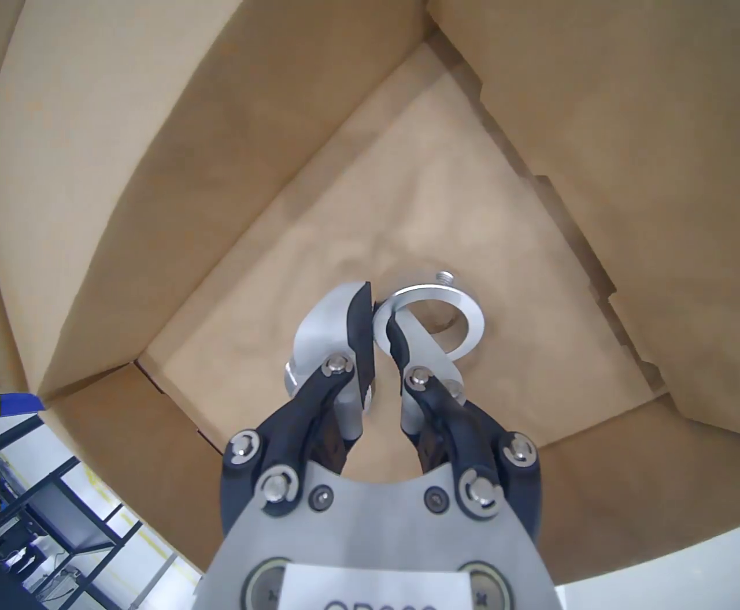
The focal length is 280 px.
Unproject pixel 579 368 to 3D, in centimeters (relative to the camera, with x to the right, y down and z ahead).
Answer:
(10.7, 3.1, 13.7)

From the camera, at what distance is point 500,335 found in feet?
0.464

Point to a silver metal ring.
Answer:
[473, 317]

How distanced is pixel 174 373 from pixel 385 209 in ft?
0.641

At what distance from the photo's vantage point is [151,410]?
0.646 feet

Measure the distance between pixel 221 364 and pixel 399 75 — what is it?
0.641ft

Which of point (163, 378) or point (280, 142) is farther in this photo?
point (163, 378)

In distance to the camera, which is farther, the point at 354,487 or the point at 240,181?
the point at 240,181

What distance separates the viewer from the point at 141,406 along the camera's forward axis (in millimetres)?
194

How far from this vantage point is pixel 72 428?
0.158m

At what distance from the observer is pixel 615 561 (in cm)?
9.9

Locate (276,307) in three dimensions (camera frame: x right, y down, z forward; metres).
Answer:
(-0.056, 0.000, 0.165)

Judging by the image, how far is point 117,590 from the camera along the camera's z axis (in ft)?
6.420

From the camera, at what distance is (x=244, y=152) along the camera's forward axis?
0.101 meters

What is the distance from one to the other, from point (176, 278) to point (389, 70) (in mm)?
144

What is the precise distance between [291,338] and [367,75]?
5.37 inches

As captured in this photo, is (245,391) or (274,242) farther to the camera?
(245,391)

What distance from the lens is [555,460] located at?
0.479 ft
